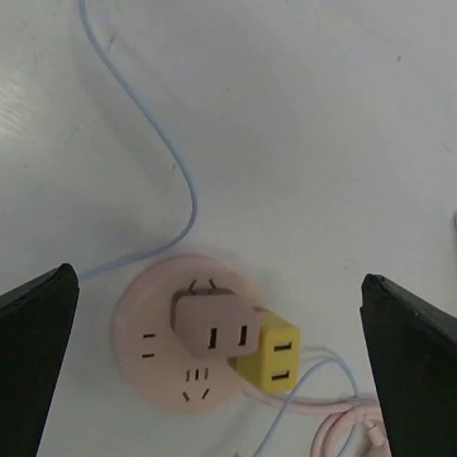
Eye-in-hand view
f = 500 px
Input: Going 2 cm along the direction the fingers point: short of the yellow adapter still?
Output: yep
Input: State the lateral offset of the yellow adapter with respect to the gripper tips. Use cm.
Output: 2.4 to the right
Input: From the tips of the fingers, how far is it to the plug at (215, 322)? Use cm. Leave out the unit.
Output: 12.6
